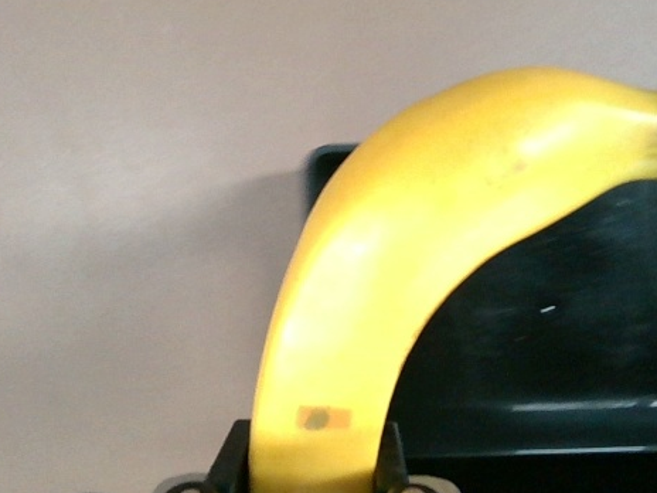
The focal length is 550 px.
The box at (627, 343) is how far from point (489, 123) in cm? Tell me briefly.
Estimated: 34.7 cm.
Compute the depth of the box at (627, 343) in camera coordinates. I need it in cm. Tell me briefly.
Estimated at 38.9 cm.
Which of the banana at (415, 242) and point (312, 122) is at the greater distance from the camera? Tell me briefly.
Point (312, 122) is farther.
Identify whichever of point (132, 449) and point (489, 123) lies farther from the camera. Tell me briefly.
Point (132, 449), by depth.
Find the distance between point (565, 63) and the camera. I need it in cm. Tell me briefly.
Somewhere near 36.2 cm.
Out of point (567, 27) and point (10, 316), which is closer in? Tell me briefly.
It's point (567, 27).
Estimate the distance between the camera and point (497, 285). I need it in cm. Tell me briefly.
About 38.8 cm.
Distance of the banana at (415, 242) relative to point (497, 285) in cm? Tell me briefly.
That's roughly 29.3 cm.
